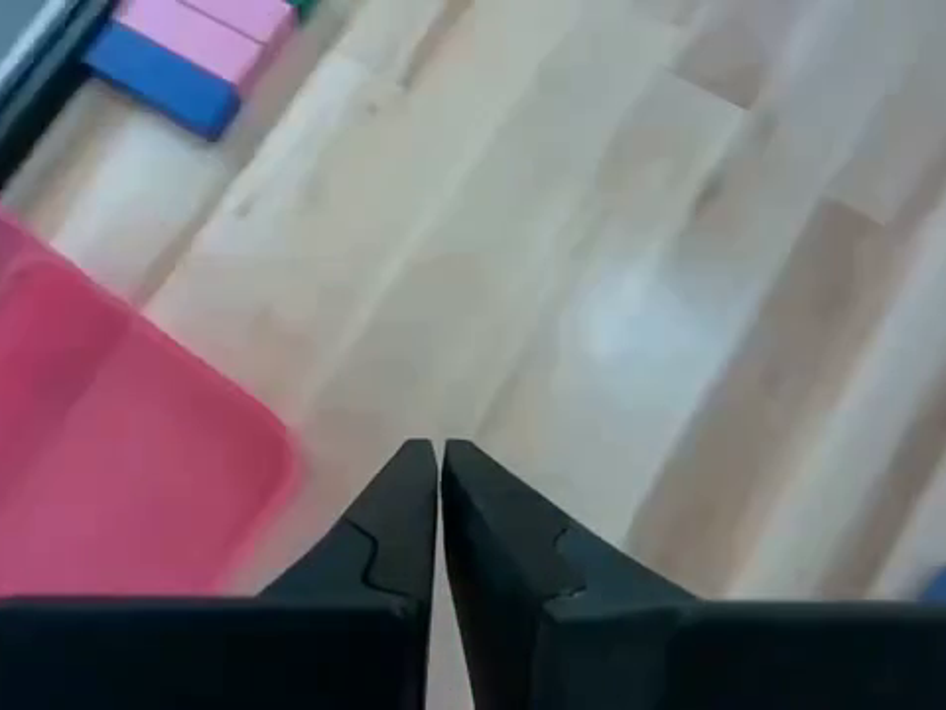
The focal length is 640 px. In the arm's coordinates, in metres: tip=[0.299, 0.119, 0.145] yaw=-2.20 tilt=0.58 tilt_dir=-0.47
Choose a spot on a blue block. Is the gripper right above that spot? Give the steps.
Blue block: at (172, 85)
Spot straight below the gripper: (451, 489)
Offset right in the picture ≈ -0.120 m
Offset up in the picture ≈ 0.180 m
Picture right, in the arm's axes = (cos(yaw), sin(yaw)) = (cos(-2.20), sin(-2.20)) = (-0.589, -0.808)
Picture up, in the arm's axes = (-sin(yaw), cos(yaw)) = (0.808, -0.589)
Move = offset right * picture right + offset up * picture up = -0.120 * (-0.589, -0.808) + 0.180 * (0.808, -0.589) = (0.216, -0.009) m
New position = tip + move = (0.299, 0.119) + (0.216, -0.009) = (0.515, 0.110) m
Distance to move = sqrt(0.216^2 + (-0.009)^2) = 0.216 m
Lined up (within 0.02 m)? 0.216 >= 0.02, so no
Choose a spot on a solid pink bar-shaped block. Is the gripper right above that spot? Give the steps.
Solid pink bar-shaped block: at (233, 68)
Spot straight below the gripper: (451, 489)
Offset right in the picture ≈ -0.092 m
Offset up in the picture ≈ 0.187 m
Picture right, in the arm's axes = (cos(yaw), sin(yaw)) = (cos(-2.20), sin(-2.20)) = (-0.589, -0.808)
Picture up, in the arm's axes = (-sin(yaw), cos(yaw)) = (0.808, -0.589)
Move = offset right * picture right + offset up * picture up = -0.092 * (-0.589, -0.808) + 0.187 * (0.808, -0.589) = (0.205, -0.036) m
New position = tip + move = (0.299, 0.119) + (0.205, -0.036) = (0.504, 0.083) m
Distance to move = sqrt(0.205^2 + (-0.036)^2) = 0.208 m
Lined up (within 0.02 m)? 0.208 >= 0.02, so no
